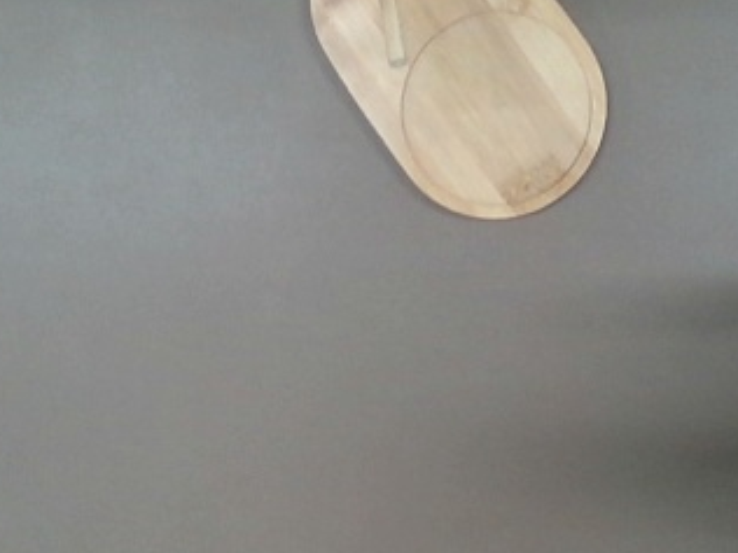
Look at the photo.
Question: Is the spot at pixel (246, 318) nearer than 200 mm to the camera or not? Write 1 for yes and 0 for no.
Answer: 0

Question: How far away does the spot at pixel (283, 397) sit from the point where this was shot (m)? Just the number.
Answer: 0.605

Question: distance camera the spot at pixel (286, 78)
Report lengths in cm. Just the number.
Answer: 59.3

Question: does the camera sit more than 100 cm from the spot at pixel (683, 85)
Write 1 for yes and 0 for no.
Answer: 0

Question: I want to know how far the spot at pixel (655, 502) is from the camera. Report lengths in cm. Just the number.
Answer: 60.0

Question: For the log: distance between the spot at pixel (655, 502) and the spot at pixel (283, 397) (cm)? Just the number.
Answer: 26.2

